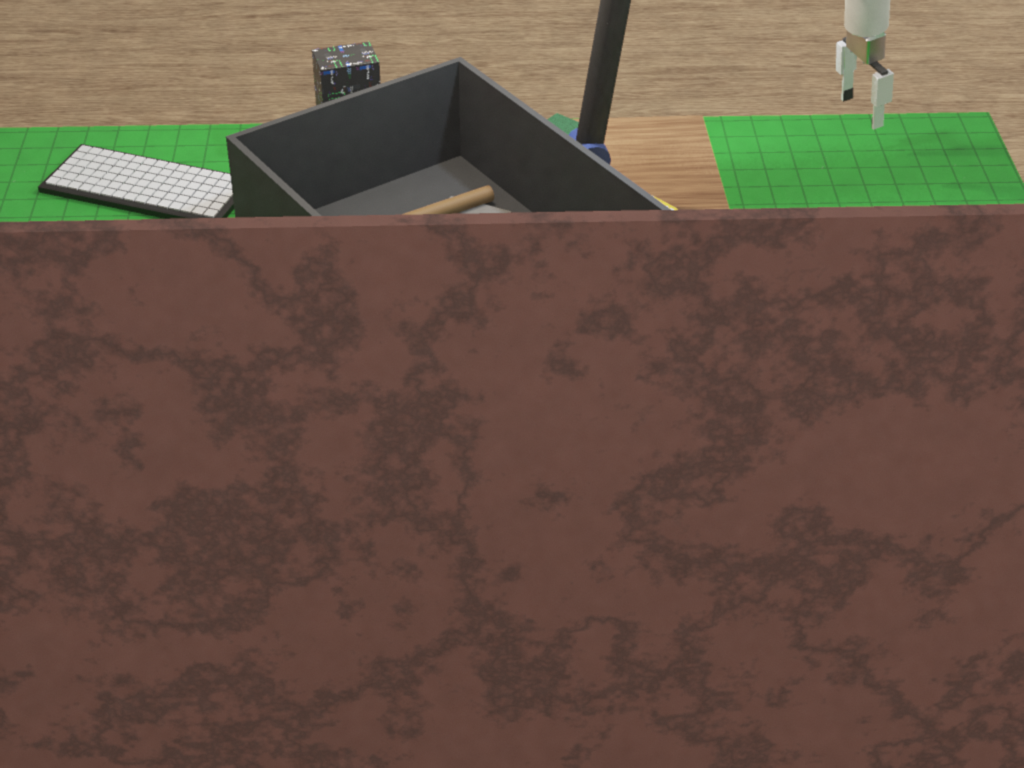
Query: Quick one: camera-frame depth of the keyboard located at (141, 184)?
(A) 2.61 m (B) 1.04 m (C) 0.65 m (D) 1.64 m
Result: (A)
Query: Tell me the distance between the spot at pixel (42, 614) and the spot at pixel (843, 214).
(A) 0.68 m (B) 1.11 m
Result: (B)
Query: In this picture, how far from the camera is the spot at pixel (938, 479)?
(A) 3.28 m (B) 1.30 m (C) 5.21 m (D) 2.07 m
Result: (D)
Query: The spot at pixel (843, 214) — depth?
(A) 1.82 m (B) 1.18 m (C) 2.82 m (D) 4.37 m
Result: (A)
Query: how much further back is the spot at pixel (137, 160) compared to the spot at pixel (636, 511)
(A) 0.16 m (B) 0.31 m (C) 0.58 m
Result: (C)
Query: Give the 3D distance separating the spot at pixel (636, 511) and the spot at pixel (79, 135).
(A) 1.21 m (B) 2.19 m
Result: (A)
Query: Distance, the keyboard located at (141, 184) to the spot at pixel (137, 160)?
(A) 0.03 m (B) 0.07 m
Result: (B)
